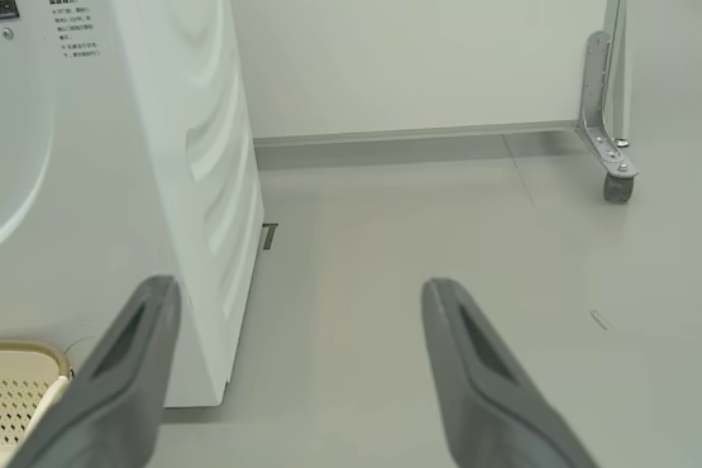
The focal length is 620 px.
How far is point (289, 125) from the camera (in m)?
1.109
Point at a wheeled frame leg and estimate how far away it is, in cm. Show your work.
Pixel: (595, 82)
Opposite edges: (586, 50), (617, 202)
Size in the image = sqrt((617 - 586)^2 + (202 - 50)^2) = 155 px
Actual size: about 25.6 cm
Depth = focal length * actual size / size in the image = 620 * 25.6 / 155 = 102.4 cm
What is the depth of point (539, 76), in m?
1.027
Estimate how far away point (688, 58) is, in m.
1.456
